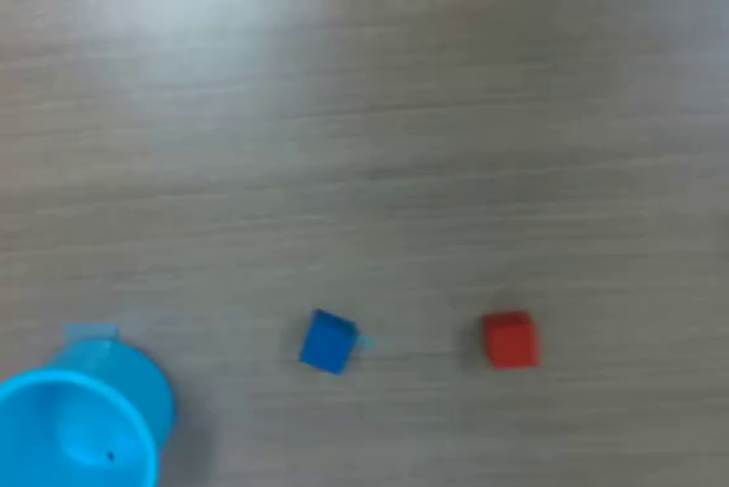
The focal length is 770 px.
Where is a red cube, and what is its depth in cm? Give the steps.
Position in the image: (511, 332)
Edges: (509, 313), (513, 367)
Size in pixels = √((513 - 509)² + (367 - 313)²) = 54 px
True size ≈ 3.2 cm
Depth = focal length × true size / size in pixels = 770 × 3.2 / 54 = 45.6 cm
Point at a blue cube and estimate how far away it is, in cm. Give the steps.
Position in the image: (331, 338)
Edges: (318, 368), (338, 318)
Size in pixels = √((338 - 318)² + (368 - 318)²) = 54 px
True size ≈ 3.2 cm
Depth = focal length × true size / size in pixels = 770 × 3.2 / 54 = 45.6 cm
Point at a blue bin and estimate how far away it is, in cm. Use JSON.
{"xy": [67, 437], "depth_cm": 47.9}
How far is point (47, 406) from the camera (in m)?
0.466
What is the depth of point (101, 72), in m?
0.428
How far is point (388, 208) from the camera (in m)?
0.440
